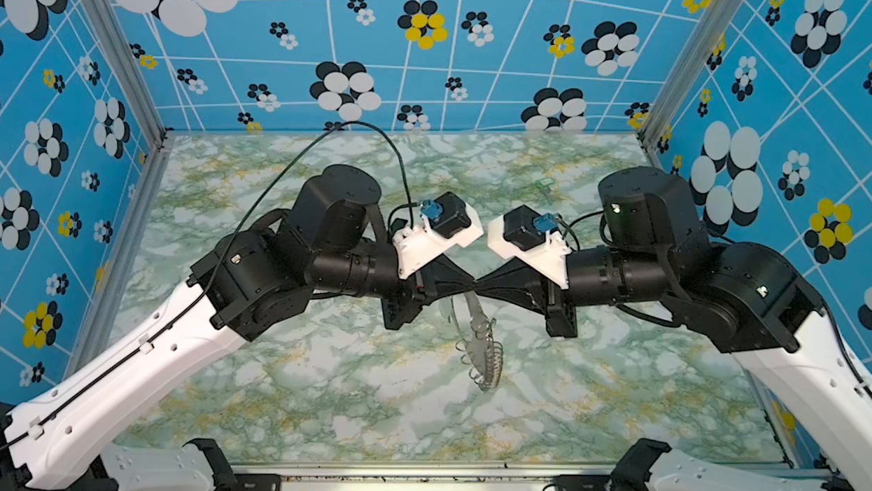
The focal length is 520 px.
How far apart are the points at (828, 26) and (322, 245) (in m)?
0.86
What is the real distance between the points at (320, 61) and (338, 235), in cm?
73.3
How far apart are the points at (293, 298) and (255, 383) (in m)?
0.50
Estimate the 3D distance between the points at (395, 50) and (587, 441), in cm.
79.5
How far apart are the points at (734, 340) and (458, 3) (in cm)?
77.6
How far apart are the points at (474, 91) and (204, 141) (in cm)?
64.2
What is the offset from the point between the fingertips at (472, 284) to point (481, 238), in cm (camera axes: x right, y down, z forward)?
-0.7, -6.0, -8.5
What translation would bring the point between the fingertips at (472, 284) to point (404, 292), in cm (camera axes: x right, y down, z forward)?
-7.9, -0.7, -7.3
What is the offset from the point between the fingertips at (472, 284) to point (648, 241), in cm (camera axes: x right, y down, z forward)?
13.2, -6.0, -11.7
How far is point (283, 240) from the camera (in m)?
0.47
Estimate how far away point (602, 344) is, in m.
0.90
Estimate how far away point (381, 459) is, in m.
0.79
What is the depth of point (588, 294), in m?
0.50
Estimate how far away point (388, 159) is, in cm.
117.3
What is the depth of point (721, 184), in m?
1.02
